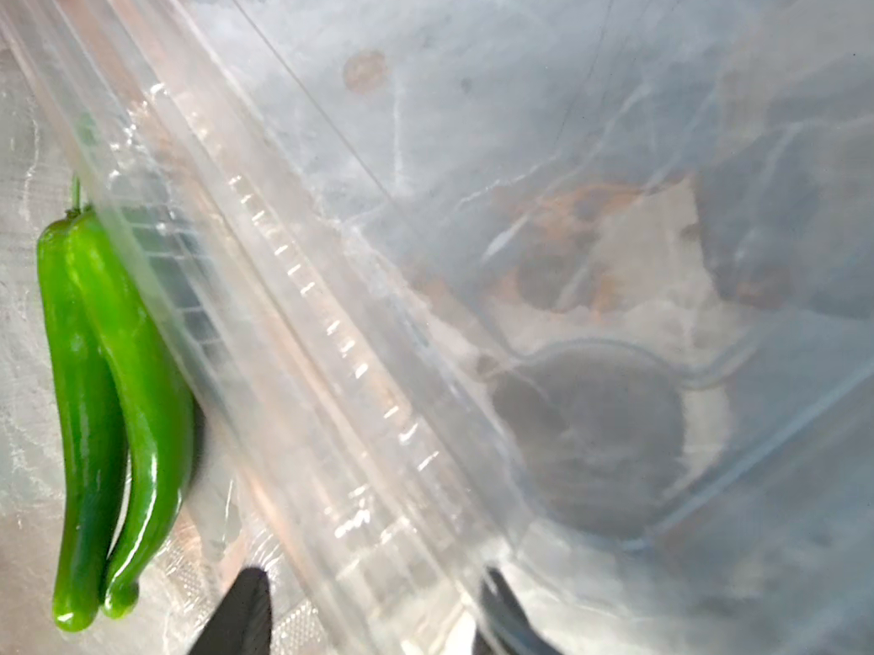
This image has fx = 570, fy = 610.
Operator: If the left and right halves of the photo were swapped, would the pepper at column 85, row 386 end up in the left half?
Robot: no
Operator: If someone said the camera shows the pepper at column 85, row 386 on the gripper's right, would you disagree or agree?
Robot: disagree
